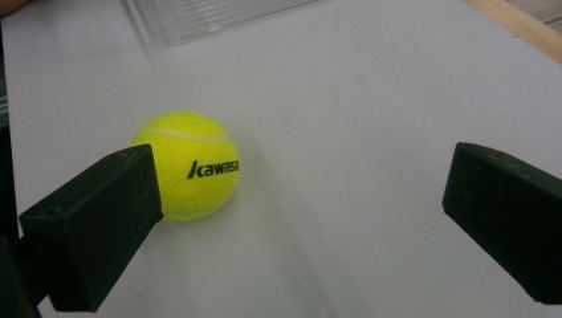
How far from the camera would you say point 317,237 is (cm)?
19.2 cm

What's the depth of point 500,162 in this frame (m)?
0.073 m

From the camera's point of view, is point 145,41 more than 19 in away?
No

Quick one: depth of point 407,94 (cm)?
26.4 cm

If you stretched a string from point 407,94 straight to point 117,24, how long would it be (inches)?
12.1 in

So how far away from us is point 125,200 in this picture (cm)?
7.2 cm

